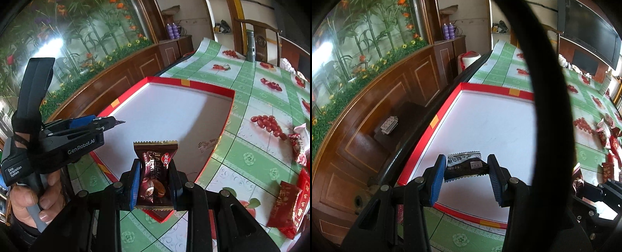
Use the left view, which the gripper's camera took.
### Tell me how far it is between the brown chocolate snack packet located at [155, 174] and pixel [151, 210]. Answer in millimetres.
About 69 millimetres

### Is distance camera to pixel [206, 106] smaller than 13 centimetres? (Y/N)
N

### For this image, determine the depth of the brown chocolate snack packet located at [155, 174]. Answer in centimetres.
About 10.1 centimetres

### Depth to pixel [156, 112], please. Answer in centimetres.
About 25.9 centimetres

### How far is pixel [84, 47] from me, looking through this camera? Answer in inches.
About 27.0 inches

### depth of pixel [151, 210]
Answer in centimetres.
About 12.7 centimetres

